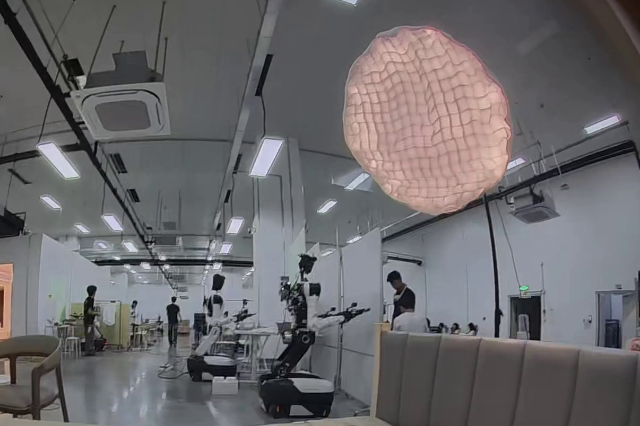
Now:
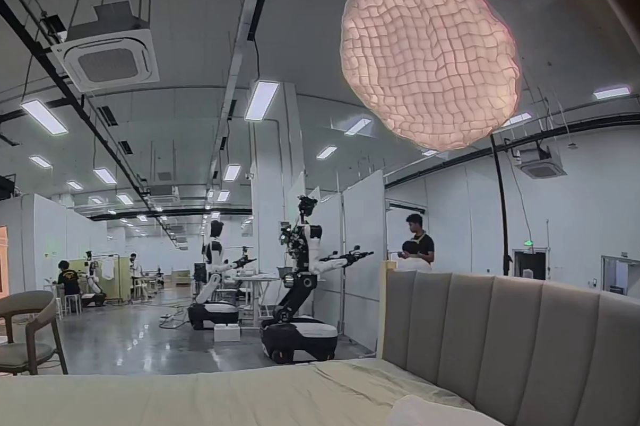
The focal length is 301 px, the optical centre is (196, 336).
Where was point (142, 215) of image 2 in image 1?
[145, 263]
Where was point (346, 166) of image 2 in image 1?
[346, 220]
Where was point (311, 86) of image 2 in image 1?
[314, 141]
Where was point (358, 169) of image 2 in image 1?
[357, 223]
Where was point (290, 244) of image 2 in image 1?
[289, 301]
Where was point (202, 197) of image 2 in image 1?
[205, 248]
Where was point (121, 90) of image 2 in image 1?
[133, 139]
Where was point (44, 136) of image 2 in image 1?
[57, 178]
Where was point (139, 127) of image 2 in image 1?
[148, 177]
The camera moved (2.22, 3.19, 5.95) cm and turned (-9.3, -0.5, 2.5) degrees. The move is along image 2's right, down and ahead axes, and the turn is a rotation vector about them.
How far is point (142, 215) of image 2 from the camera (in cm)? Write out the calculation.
Same point in image 1: (145, 263)
Lens distortion: too large to triangulate
Depth ≈ 742.4 cm
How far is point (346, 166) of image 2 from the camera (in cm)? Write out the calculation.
Same point in image 1: (346, 220)
Lens distortion: too large to triangulate
Depth ≈ 664.9 cm
